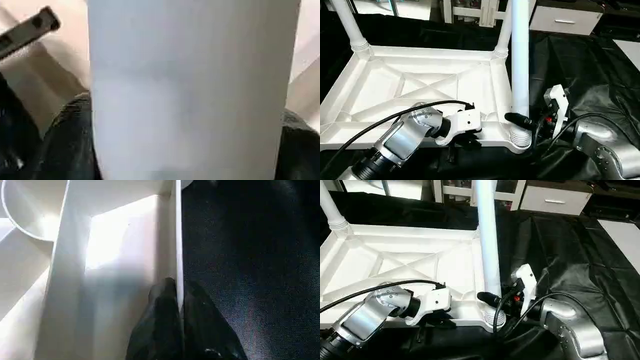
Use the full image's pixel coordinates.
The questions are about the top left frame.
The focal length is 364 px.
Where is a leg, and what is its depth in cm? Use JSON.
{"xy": [199, 45], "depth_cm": 6.1}
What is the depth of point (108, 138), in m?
0.074
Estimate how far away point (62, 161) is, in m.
0.074
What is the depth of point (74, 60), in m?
0.295
